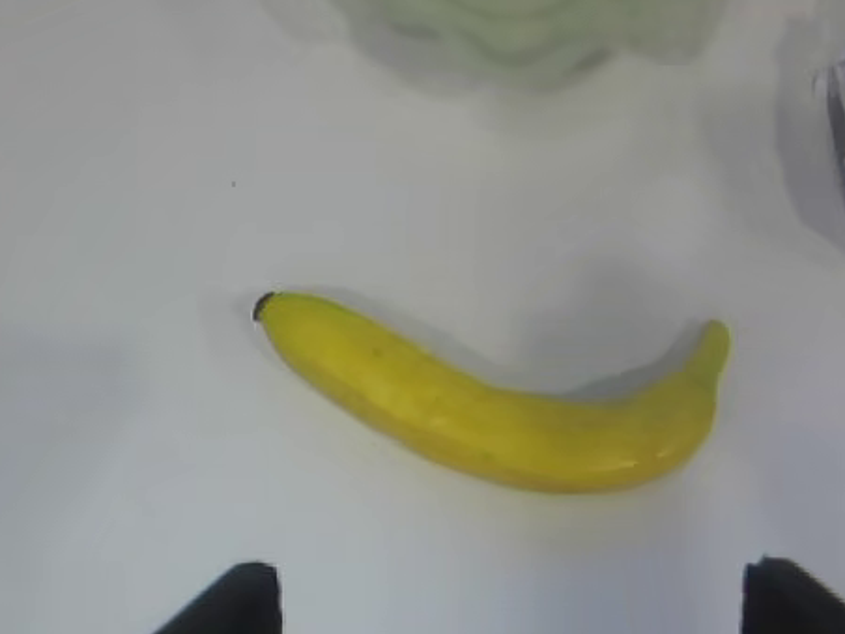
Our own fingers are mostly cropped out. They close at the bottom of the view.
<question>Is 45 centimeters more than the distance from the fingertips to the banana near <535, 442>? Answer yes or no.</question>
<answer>yes</answer>
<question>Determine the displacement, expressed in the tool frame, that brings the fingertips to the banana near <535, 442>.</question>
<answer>1.1 centimeters right, then 7.3 centimeters down, then 21.6 centimeters forward</answer>
